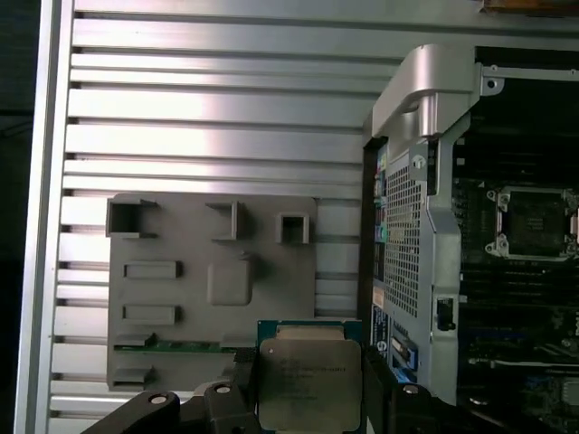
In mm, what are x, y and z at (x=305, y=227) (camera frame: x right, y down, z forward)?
(17, 6, 343)

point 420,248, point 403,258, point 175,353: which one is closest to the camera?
point 420,248

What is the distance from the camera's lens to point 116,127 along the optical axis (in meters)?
0.39

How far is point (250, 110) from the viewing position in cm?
39.4

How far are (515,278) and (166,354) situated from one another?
0.37 m

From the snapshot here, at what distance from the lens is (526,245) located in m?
0.37

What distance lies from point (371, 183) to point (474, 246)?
124mm

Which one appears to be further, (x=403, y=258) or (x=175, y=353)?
(x=175, y=353)

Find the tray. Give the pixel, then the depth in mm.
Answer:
[213, 289], 240 mm

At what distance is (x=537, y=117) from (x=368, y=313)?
0.24 m

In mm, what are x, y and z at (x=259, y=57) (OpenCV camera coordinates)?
(-32, -181, 397)

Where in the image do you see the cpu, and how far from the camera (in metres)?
[308, 382], 0.148 metres

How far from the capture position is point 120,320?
0.36m

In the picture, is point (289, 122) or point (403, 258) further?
point (289, 122)

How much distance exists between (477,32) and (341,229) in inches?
10.60

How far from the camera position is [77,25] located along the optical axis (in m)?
0.40

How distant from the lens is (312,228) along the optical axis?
0.38 m

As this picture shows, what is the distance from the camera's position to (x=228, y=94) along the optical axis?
0.40 metres

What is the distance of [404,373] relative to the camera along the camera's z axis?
0.832 ft
